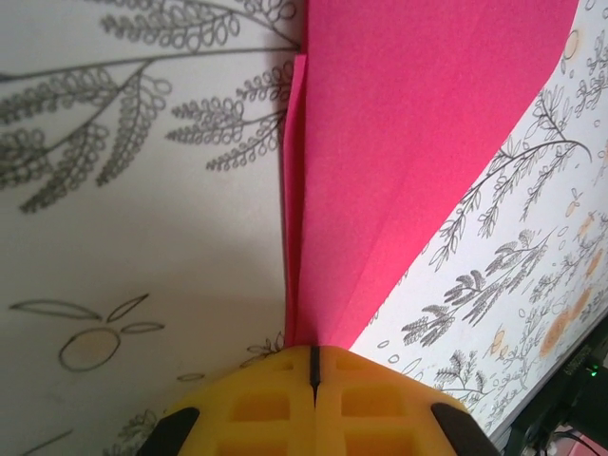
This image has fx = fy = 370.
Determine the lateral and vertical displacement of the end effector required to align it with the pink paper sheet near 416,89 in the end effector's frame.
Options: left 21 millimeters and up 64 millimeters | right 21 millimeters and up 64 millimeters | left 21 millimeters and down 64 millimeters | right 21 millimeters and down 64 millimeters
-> right 21 millimeters and up 64 millimeters
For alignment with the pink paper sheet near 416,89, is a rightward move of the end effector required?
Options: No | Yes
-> Yes
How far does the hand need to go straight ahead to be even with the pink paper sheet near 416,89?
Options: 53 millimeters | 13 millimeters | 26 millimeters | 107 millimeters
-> 13 millimeters
